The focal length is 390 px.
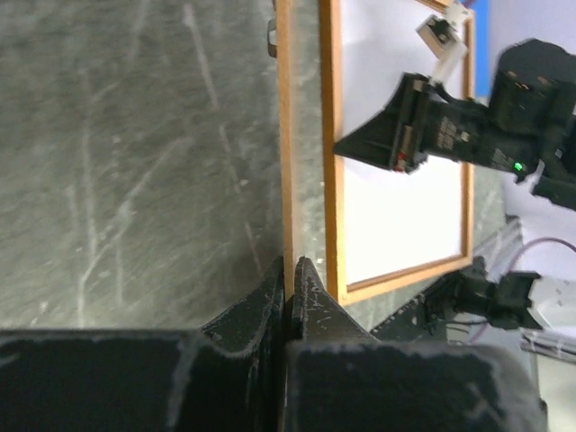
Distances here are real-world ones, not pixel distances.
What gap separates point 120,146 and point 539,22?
0.757 m

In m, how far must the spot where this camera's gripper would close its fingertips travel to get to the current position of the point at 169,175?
0.251

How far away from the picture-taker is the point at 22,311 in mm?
303

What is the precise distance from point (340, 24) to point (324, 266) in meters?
0.290

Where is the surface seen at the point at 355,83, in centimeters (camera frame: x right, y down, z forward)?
(8.5, -16.7, 48.4)

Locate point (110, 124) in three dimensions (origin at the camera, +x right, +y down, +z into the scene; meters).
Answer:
(-0.149, -0.077, 0.335)

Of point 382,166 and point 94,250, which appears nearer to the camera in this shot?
point 94,250

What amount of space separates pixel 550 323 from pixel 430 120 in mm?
371

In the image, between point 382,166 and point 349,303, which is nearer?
point 382,166

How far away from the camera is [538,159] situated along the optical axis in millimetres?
342

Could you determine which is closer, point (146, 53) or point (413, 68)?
point (146, 53)

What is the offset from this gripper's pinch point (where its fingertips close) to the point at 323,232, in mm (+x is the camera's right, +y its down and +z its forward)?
(41, 2, 326)

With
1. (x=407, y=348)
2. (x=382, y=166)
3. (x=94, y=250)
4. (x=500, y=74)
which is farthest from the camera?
(x=382, y=166)

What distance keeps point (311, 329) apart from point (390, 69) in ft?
1.698

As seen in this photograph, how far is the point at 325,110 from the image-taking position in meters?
0.458

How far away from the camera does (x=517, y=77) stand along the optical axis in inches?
11.55

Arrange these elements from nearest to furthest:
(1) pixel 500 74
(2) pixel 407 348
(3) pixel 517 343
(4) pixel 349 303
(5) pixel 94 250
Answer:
(2) pixel 407 348, (1) pixel 500 74, (5) pixel 94 250, (4) pixel 349 303, (3) pixel 517 343

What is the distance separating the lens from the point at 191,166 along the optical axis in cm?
37.9

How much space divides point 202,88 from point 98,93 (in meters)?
0.094

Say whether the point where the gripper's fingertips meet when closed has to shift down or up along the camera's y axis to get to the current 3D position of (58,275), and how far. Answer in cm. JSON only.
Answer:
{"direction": "down", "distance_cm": 2.9}

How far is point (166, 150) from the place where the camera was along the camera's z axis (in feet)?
1.194

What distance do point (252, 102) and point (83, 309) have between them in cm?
25.3

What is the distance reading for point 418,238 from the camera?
1.904ft

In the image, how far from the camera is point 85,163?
32.5cm

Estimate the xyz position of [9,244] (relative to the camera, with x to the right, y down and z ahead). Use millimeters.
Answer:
(-205, 21, 297)

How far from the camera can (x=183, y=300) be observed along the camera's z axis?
0.379 meters

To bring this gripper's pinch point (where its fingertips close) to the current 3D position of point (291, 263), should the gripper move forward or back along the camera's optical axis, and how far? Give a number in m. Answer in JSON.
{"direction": "back", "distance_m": 0.021}
